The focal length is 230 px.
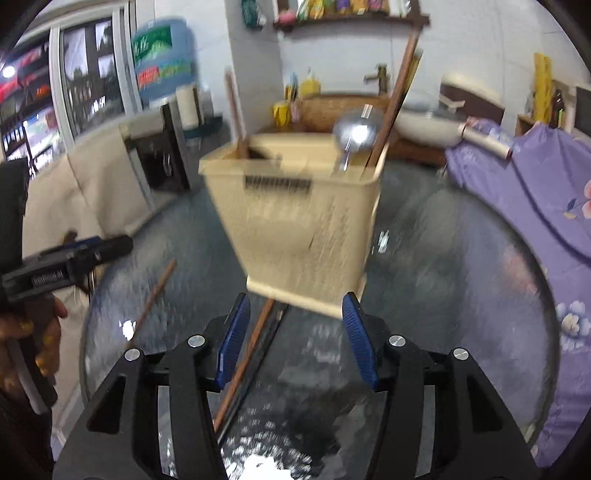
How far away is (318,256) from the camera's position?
0.595 ft

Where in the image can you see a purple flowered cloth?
(536, 207)

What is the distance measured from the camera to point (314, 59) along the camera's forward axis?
2.945 ft

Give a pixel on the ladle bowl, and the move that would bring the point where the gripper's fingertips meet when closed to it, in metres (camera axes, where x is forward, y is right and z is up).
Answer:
(357, 133), offset (0.041, 0.050, 0.124)

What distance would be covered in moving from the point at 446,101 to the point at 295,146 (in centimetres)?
73.5

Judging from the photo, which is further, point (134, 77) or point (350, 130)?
point (134, 77)

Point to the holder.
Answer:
[296,222]

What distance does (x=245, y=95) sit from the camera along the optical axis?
2.729 ft

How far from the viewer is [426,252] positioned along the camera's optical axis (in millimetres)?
279

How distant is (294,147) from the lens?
0.200 m

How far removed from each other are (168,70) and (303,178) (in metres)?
0.952

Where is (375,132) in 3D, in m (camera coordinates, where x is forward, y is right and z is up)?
(0.163, 0.065, 0.087)

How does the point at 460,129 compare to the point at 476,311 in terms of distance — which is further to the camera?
the point at 460,129

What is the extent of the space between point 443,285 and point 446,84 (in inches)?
34.22

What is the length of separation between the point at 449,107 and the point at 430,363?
852 millimetres

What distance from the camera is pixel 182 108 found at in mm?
677

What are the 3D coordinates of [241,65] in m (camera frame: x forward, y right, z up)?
(0.743, -0.232, 0.735)

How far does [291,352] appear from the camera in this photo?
199mm

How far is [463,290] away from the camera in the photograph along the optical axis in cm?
22.0

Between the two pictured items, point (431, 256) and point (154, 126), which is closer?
point (431, 256)
